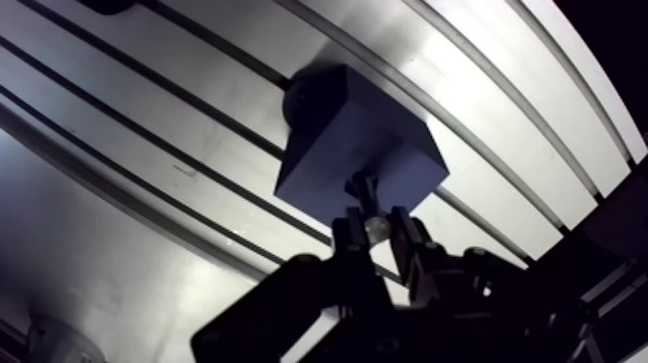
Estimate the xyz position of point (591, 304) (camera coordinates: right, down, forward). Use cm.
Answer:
(184.6, 78.2, 181.4)

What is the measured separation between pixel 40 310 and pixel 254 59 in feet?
1.71

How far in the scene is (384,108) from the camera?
0.21 metres

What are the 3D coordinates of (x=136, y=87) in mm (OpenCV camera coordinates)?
(-135, -76, 259)

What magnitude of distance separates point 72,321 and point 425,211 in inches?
20.10

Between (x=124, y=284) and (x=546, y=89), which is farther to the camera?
(x=124, y=284)

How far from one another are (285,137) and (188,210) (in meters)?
0.12

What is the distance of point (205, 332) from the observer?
92 millimetres

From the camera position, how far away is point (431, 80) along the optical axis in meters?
0.24

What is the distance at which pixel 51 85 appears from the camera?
25.9 centimetres

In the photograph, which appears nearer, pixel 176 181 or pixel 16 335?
pixel 176 181

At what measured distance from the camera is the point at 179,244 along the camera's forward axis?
1.088 feet

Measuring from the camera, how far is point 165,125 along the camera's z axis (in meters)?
0.28

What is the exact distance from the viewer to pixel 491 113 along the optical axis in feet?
0.82

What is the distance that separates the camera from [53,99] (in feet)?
0.87

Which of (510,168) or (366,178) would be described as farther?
(510,168)

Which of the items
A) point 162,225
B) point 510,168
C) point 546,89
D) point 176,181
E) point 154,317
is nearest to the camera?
point 546,89

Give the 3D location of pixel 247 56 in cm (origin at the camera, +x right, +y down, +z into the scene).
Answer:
(-4.5, -9.1, 24.9)

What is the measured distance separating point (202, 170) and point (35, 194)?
7.98 inches

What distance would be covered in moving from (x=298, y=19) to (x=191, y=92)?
0.314ft

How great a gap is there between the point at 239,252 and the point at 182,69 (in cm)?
18.0

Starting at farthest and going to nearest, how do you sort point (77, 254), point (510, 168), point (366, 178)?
point (77, 254) > point (510, 168) > point (366, 178)

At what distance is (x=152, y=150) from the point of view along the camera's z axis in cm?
29.0
